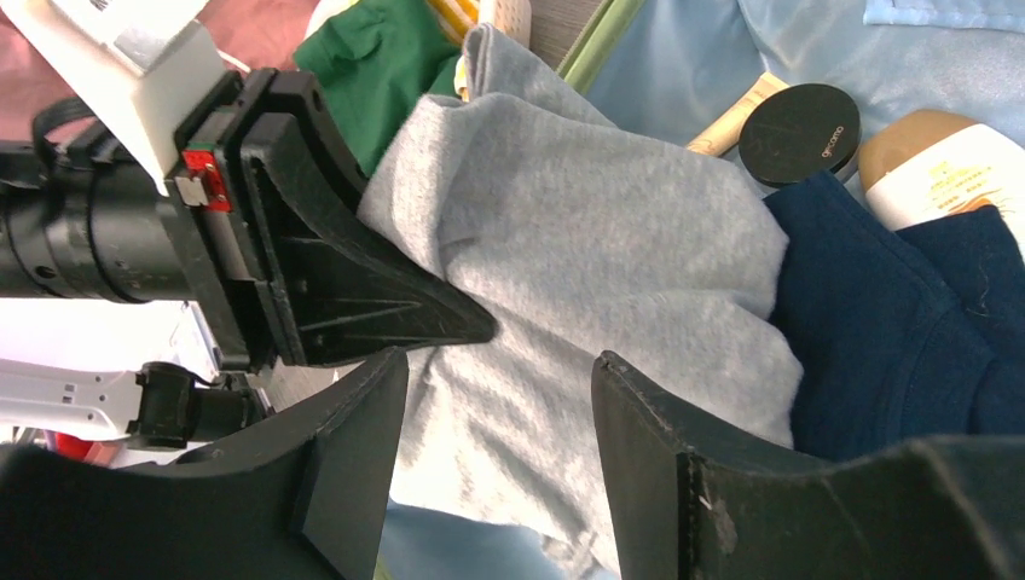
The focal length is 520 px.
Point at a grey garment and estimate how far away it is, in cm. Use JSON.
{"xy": [604, 254], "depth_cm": 22.0}
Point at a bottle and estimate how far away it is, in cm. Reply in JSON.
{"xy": [943, 169], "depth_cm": 25.1}
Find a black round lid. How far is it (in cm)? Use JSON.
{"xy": [798, 133], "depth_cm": 29.6}
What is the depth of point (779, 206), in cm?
27.3
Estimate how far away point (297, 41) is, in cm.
59.2
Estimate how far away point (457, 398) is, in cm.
23.9
